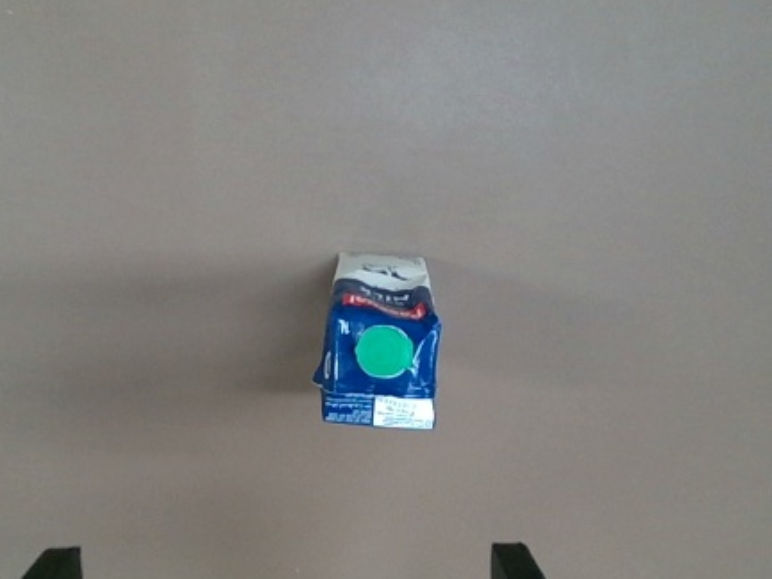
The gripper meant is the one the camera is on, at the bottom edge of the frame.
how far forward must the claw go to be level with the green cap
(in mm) 259 mm.
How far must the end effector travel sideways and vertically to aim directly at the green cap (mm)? 46 mm right and 2 mm up.
